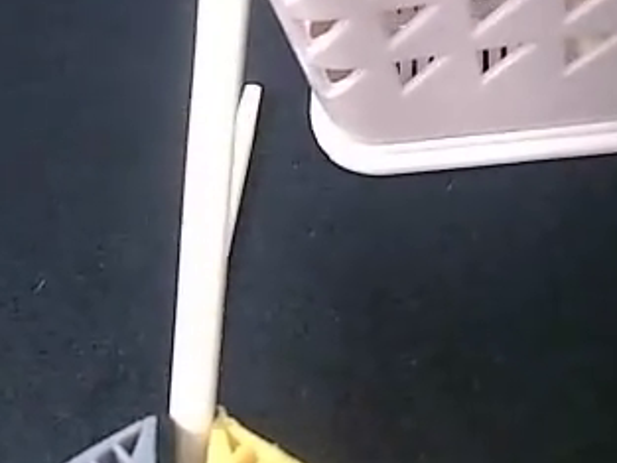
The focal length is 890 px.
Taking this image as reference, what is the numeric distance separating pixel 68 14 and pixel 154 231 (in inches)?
3.36

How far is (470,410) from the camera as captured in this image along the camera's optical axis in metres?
0.190

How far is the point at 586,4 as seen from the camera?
170 mm

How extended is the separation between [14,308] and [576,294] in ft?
0.456

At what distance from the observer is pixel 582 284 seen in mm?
197

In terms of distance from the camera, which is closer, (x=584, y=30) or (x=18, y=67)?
(x=584, y=30)

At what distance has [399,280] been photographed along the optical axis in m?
0.207

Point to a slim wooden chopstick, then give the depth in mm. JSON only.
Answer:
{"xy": [207, 142], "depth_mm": 123}

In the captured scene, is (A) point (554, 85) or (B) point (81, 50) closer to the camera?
(A) point (554, 85)

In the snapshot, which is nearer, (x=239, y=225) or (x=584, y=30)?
(x=584, y=30)

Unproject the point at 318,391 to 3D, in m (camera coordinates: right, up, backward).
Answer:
(0.002, -0.036, -0.200)

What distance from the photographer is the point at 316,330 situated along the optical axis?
20.6 centimetres

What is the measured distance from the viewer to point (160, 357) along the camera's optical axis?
0.701 feet

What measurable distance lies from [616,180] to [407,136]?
4.6 cm

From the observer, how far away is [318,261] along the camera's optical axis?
21.4 centimetres

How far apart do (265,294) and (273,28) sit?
7.7 cm

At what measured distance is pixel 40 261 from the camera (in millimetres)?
236

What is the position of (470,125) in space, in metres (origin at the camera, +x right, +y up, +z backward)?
(0.036, 0.023, -0.207)
